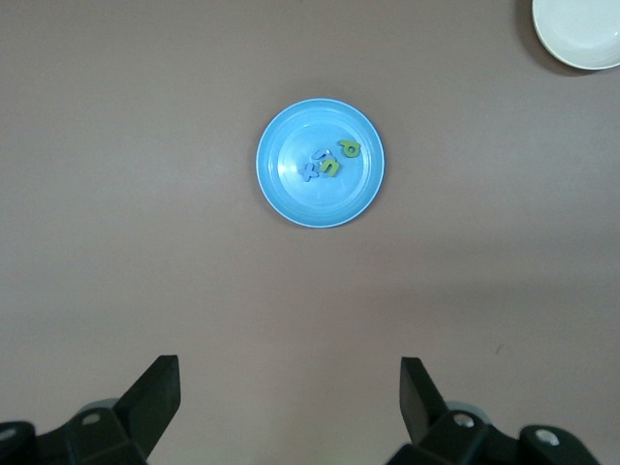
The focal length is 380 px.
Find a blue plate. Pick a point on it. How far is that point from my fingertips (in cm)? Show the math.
Where the fingertips would meet: at (289, 378), depth ≈ 16.4 cm
Blue plate: at (320, 157), depth ≈ 59.7 cm
Ahead = object depth − fingertip depth = 59.7 − 16.4 = 43.3 cm
Right of the fingertips ≈ 2.2 cm
Down from the fingertips ≈ -18.8 cm
Total distance = √(ahead² + right² + down²) = √(43.3² + 2.2² + (-18.8)²) = 47.3 cm
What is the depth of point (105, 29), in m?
0.593
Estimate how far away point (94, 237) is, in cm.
62.8
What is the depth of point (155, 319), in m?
0.640
